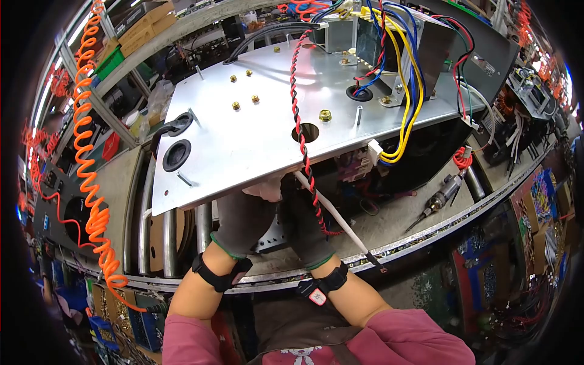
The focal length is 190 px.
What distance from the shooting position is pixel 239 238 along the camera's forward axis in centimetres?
23.4

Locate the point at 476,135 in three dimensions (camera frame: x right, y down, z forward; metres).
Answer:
(0.683, -0.185, 0.478)

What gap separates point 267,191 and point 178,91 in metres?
0.252

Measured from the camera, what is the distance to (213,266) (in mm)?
223

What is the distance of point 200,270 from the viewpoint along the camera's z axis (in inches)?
8.68

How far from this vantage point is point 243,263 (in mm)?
295

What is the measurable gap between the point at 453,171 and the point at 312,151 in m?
0.541

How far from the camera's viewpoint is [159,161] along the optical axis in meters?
0.171

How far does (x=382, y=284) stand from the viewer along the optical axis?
943 mm

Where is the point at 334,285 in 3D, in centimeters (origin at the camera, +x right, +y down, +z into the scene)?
(5.7, 18.6, 29.7)

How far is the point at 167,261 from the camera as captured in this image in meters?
0.417

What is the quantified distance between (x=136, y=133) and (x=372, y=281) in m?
1.555

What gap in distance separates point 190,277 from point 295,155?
0.784 ft

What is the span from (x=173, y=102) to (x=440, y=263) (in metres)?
1.474

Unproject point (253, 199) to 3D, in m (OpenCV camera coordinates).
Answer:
(-0.062, 0.022, 0.230)

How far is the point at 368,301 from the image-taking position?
28.4 centimetres

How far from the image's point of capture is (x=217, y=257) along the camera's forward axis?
8.89 inches
